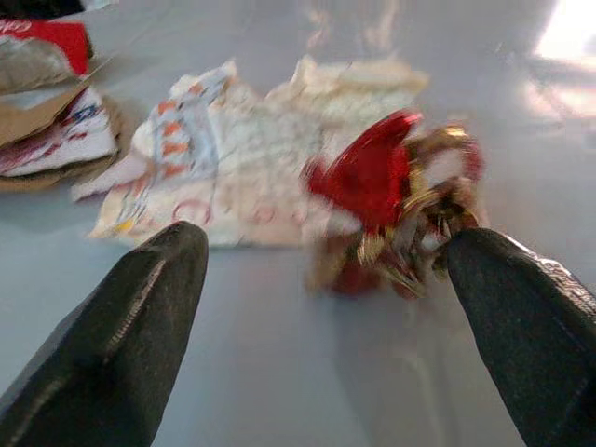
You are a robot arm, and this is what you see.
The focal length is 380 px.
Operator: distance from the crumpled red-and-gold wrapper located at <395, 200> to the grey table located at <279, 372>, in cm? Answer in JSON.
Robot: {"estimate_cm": 6.2}
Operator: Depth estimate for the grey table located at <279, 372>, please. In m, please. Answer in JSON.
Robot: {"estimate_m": 0.116}
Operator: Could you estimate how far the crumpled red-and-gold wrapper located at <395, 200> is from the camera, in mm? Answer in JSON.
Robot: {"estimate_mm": 111}
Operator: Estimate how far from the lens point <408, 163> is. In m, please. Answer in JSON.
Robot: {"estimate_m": 0.114}
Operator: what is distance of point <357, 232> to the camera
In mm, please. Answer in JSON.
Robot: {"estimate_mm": 138}
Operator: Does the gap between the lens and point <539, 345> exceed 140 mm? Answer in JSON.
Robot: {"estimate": false}
